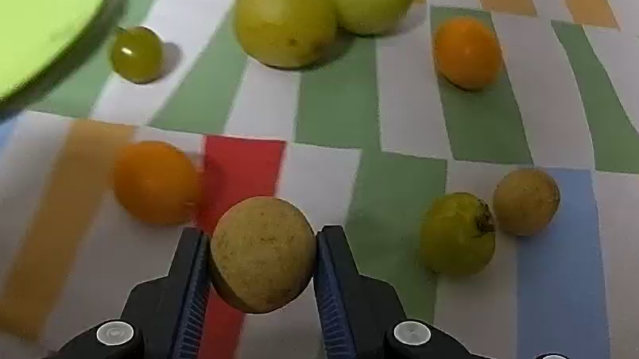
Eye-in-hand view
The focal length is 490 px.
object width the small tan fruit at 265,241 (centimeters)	2.3
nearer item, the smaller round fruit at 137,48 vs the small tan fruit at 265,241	small tan fruit
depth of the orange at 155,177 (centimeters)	17.4
